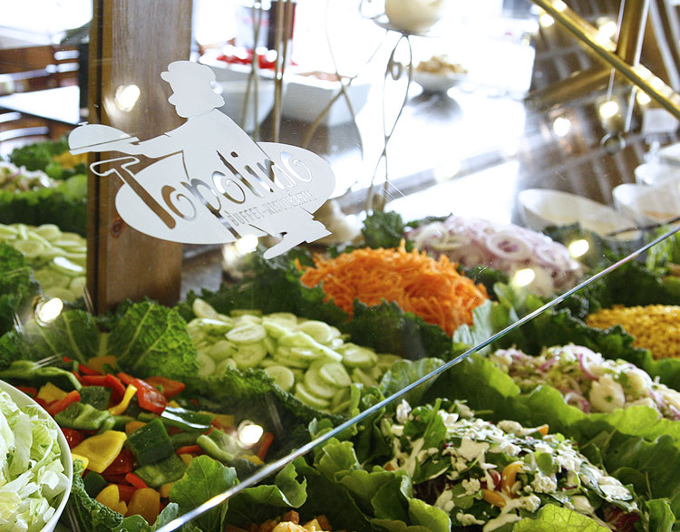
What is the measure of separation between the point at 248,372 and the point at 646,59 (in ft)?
9.05

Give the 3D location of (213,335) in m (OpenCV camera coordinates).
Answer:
(-0.19, 0.11, 1.08)

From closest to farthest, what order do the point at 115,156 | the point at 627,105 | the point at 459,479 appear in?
the point at 115,156
the point at 459,479
the point at 627,105

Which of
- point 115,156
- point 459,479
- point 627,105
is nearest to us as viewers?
point 115,156

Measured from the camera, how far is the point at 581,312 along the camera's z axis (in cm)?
177

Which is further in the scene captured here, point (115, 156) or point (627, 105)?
point (627, 105)

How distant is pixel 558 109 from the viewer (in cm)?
172

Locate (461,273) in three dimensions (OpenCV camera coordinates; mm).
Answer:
(221, 13, 1290)

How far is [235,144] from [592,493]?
0.75 metres

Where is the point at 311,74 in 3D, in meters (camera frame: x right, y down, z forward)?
(-0.05, -0.32, 1.17)

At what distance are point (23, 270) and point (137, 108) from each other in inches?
14.3

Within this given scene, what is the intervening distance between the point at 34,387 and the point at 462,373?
0.75 m

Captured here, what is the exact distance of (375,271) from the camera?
1.22 m

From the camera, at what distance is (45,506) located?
68 cm

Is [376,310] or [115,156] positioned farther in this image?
[376,310]

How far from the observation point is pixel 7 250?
3.67 feet

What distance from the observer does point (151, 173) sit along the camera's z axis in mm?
886

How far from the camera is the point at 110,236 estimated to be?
102cm

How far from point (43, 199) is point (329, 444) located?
0.75 metres

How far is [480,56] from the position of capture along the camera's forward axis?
1584mm

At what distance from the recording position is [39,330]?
102cm

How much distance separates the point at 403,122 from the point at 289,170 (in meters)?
0.36

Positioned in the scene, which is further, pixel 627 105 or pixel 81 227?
pixel 627 105
